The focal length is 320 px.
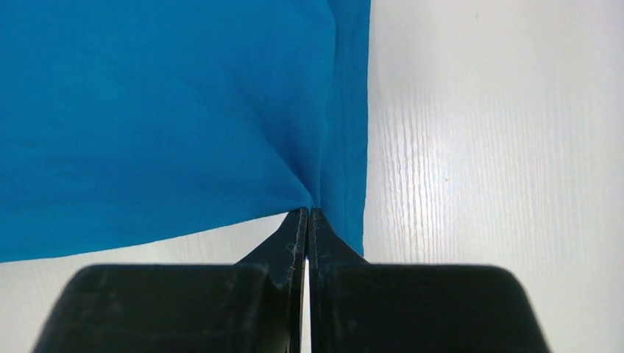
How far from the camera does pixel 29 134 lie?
9.35 inches

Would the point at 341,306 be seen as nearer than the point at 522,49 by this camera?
Yes

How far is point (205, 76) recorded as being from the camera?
23.0 cm

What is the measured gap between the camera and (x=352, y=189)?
0.782 ft

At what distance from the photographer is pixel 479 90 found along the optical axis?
0.230 meters

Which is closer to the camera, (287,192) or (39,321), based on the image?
(287,192)

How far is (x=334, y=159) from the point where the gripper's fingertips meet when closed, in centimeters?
8.5

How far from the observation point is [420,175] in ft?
0.792

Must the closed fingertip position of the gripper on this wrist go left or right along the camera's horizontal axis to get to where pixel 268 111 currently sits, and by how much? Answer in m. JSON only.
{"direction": "left", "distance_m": 0.029}

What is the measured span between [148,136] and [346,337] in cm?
24.6

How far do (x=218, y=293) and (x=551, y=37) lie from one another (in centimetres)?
28.2

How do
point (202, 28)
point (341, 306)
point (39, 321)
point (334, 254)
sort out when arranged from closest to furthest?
point (341, 306) < point (334, 254) < point (202, 28) < point (39, 321)

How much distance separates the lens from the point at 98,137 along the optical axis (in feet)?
0.779

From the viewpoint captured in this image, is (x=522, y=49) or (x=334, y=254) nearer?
(x=334, y=254)

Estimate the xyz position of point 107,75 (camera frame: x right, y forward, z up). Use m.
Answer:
(-0.152, 0.232, 0.075)

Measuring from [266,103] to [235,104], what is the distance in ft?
0.080

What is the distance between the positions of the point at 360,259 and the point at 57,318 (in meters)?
0.066

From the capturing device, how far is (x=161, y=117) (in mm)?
235

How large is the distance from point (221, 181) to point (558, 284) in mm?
272

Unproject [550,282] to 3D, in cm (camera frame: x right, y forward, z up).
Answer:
(18.4, 24.6, -8.1)

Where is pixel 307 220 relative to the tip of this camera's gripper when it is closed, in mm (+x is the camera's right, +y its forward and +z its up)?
(1, -29, 0)

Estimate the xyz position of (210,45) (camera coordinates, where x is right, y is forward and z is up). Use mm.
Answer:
(-73, 225, 94)

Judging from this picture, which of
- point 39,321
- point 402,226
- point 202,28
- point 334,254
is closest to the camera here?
point 334,254

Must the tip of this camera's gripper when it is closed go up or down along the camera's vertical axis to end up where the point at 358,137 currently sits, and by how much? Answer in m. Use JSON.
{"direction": "up", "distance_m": 0.047}

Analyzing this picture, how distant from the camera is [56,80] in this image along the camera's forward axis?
0.233 meters

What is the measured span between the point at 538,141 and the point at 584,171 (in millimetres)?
41

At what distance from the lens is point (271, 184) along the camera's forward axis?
0.760 feet
